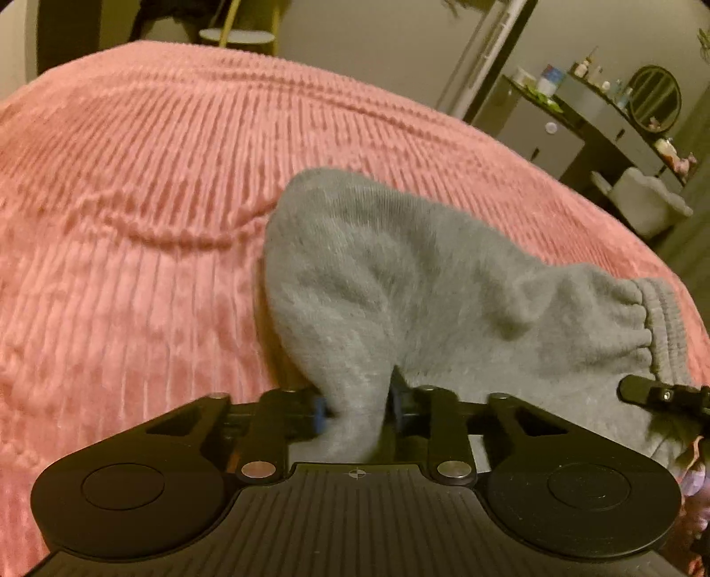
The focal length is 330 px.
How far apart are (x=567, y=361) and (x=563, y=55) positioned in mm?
1862

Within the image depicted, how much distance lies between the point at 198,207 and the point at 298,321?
5.51 inches

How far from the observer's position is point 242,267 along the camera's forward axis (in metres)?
0.194

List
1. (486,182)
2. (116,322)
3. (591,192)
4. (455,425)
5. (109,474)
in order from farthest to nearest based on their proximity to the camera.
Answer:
1. (591,192)
2. (486,182)
3. (116,322)
4. (455,425)
5. (109,474)

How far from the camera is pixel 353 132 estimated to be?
13.15 inches

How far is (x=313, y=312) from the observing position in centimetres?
13.0

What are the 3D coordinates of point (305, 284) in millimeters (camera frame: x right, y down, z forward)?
(-21, -4, 136)

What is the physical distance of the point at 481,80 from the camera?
1238 mm

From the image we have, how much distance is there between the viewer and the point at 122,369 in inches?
5.40

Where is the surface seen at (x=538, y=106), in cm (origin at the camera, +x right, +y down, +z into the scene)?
(80.6, -83.4, 113.0)

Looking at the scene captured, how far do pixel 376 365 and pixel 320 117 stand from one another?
311 millimetres

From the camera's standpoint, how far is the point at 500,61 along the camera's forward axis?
3.738ft

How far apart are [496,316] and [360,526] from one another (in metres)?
0.158

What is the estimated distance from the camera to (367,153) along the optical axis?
313mm

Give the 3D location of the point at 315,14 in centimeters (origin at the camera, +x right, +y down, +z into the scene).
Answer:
(-21.7, -149.2, 128.7)

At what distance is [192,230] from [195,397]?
110mm

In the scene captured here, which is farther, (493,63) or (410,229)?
(493,63)

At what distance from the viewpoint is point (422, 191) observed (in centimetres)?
30.1

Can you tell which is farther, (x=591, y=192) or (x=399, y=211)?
(x=591, y=192)

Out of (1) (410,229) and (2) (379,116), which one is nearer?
(1) (410,229)

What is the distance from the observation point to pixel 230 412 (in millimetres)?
86

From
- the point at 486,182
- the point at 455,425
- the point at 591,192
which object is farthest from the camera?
the point at 591,192

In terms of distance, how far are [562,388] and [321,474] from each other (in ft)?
0.605
